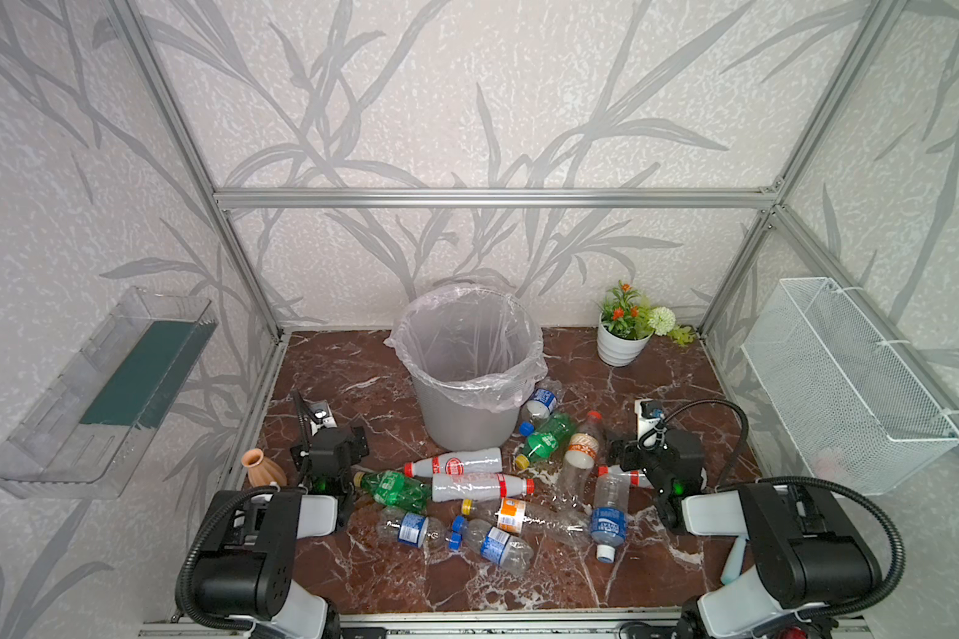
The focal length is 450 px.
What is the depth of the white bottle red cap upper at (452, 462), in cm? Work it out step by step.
Actual size ≈ 20.6 cm
Endpoints: (403, 465), (502, 459)
Apparent size = √((502 - 403)² + (465 - 459)²) = 99 px
Depth = focal length × actual size / apparent size = 450 × 20.6 / 99 = 93.6 cm
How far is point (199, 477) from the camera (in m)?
0.948
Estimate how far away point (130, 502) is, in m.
0.760
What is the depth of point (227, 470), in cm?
102.7
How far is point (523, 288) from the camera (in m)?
1.184
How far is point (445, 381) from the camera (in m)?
0.765
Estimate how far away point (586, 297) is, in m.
1.195
